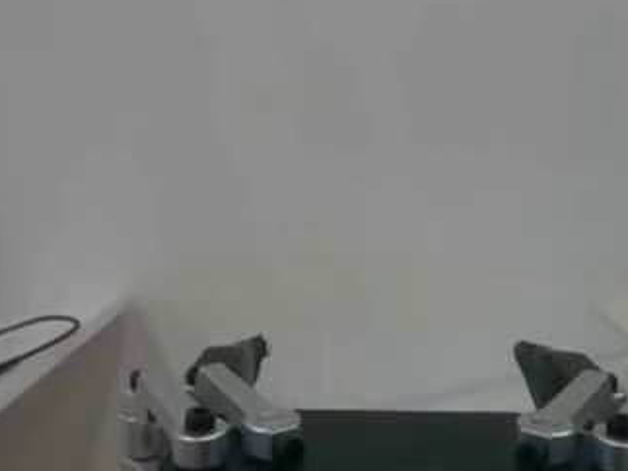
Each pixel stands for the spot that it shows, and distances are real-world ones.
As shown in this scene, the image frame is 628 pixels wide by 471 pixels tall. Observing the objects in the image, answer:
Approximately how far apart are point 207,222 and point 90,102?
7.69 inches

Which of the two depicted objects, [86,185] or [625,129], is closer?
[625,129]

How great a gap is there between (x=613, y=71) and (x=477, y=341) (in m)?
0.34

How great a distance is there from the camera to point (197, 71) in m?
0.73

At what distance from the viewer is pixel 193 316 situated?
0.79m

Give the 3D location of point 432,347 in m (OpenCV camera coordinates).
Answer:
(0.140, 0.130, 0.748)

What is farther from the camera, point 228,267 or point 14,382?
point 228,267

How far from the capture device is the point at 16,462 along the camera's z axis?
2.856 ft

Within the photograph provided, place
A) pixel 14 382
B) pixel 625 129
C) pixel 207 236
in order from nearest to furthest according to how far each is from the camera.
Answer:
pixel 14 382 → pixel 625 129 → pixel 207 236

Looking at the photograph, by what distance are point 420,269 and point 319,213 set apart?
0.13m

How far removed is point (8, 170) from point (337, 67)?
414 millimetres

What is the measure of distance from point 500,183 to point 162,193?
392mm

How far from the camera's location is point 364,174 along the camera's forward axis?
72.4 centimetres

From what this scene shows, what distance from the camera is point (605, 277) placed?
69.9cm

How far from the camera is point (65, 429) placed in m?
0.85

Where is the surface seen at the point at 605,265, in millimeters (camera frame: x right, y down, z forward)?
(328, 34, 697)

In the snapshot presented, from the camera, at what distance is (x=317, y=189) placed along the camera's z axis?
73.6 cm

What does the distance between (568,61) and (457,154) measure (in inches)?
6.14

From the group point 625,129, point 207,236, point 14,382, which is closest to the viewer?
point 14,382

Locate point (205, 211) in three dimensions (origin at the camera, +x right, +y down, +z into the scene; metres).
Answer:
(-0.126, -0.029, 0.763)

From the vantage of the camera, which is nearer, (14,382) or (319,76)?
(14,382)

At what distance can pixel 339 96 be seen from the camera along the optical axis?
712 mm

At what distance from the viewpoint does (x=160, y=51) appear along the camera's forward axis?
73.7 centimetres
